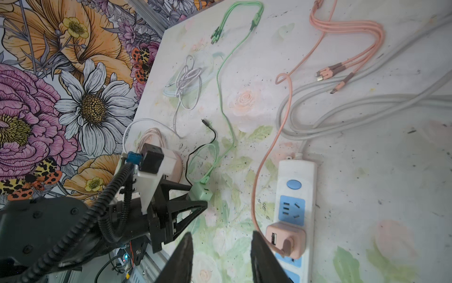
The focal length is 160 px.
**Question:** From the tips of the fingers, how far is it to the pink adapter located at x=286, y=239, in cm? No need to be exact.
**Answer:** 12 cm.

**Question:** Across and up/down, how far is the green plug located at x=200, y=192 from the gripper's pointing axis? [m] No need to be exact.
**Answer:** Left 0.03 m, down 0.11 m.

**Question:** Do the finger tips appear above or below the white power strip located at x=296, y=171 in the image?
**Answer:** Below.

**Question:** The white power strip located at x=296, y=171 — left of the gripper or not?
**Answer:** Nope.

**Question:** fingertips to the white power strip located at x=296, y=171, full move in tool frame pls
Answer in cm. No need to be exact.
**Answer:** Right 11 cm, down 5 cm, forward 13 cm.

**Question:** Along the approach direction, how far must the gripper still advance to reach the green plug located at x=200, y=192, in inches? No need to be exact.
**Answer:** 6 in.

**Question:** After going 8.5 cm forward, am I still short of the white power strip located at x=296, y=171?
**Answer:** Yep.

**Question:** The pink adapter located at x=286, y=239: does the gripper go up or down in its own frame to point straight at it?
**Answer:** Down.

